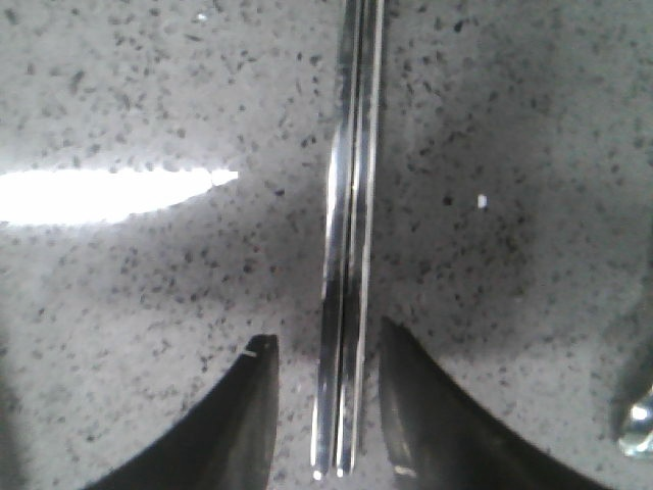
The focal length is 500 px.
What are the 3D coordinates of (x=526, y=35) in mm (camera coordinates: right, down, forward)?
(48, -47, 120)

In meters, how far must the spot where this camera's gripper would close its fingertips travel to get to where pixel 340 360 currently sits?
0.026

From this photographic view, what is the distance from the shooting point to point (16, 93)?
0.383 feet

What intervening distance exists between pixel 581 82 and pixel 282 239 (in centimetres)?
8.4

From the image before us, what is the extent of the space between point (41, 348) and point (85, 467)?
4.0cm

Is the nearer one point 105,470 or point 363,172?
point 363,172

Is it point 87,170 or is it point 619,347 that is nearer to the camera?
point 87,170

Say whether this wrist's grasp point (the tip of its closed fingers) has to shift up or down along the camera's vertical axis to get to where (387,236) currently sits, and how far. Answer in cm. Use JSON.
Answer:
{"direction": "up", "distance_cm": 3.1}

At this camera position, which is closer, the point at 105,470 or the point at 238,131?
the point at 238,131

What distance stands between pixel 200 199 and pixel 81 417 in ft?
0.240

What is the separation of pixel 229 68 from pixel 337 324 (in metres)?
0.071

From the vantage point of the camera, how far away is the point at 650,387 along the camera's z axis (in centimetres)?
15.2

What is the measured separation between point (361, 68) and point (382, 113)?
12 millimetres

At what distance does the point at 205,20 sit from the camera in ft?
0.377

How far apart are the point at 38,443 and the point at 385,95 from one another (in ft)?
0.448

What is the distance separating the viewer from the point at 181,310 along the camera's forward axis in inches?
5.34

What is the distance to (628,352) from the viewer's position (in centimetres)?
14.9

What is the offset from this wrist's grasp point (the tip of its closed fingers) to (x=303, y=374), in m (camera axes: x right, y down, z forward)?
(-0.009, 0.008, 0.028)

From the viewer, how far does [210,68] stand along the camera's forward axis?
118mm

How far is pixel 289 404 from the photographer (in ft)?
0.482

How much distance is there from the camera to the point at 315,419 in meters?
0.149

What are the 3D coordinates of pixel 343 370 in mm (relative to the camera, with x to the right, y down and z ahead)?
(6, 39, 144)

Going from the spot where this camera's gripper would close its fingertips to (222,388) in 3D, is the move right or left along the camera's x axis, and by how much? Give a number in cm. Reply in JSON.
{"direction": "left", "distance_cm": 2.0}

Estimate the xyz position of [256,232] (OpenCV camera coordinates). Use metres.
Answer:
(-0.017, 0.000, 0.130)

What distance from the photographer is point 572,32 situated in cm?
12.1
